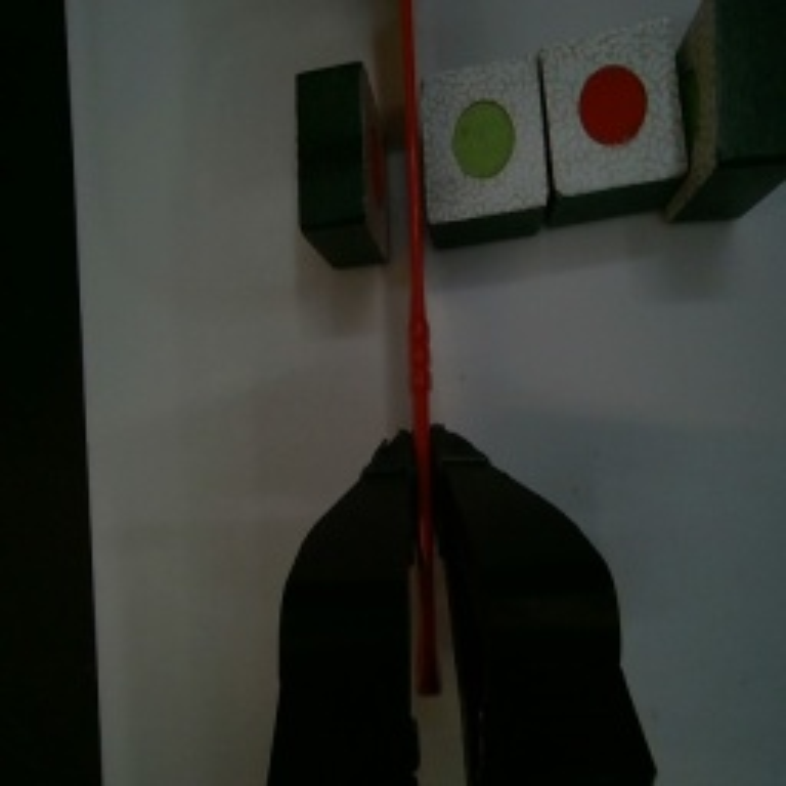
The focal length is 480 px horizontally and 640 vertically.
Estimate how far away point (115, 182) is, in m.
0.19
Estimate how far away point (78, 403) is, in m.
0.19
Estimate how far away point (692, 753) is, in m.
0.14
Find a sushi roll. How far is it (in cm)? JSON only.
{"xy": [517, 139], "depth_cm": 13.8}
